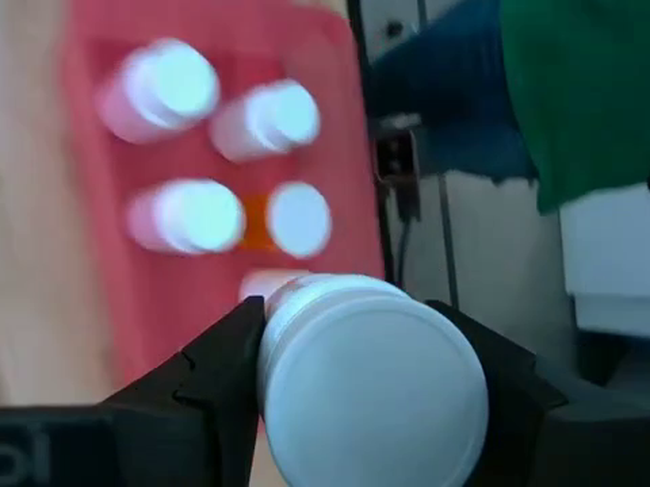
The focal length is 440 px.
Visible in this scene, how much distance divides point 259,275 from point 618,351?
89.40 inches

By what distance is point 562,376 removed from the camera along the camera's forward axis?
6.9 cm

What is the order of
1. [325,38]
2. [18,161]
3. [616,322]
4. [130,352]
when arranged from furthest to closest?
1. [616,322]
2. [325,38]
3. [130,352]
4. [18,161]

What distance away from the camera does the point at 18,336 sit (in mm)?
226

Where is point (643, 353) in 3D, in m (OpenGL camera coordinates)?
(1.444, -0.501, -2.009)

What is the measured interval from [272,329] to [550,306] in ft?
7.325

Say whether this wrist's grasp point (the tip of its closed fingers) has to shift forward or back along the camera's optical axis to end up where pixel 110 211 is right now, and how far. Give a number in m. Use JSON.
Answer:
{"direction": "forward", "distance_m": 0.143}

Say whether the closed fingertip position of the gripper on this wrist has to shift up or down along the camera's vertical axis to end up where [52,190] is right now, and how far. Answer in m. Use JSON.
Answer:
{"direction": "up", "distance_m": 0.050}

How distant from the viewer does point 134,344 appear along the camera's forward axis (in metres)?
0.269

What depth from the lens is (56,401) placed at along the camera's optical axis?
0.238m

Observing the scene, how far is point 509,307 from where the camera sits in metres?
1.810

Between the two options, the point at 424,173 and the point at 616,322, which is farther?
the point at 616,322

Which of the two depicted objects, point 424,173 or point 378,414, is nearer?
point 378,414

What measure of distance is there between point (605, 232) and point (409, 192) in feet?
5.832

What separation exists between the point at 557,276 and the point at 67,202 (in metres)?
2.218

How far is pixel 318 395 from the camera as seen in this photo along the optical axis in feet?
0.214

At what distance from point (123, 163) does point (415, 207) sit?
253mm

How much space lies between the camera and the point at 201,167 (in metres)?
0.302

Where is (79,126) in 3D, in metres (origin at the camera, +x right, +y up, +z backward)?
(-0.142, 0.068, -0.247)

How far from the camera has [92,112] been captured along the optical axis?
0.826 feet

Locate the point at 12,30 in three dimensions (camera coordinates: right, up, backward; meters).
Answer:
(-0.166, 0.113, -0.226)

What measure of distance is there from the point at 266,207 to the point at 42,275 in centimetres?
13.0

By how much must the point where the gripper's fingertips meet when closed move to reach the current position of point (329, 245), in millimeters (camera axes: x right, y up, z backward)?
(-3, 18, -252)

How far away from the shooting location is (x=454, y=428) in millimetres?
69

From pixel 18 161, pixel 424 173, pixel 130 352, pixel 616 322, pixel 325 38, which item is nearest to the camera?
pixel 18 161

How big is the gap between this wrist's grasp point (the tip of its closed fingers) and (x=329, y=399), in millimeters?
45

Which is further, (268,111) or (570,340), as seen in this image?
(570,340)
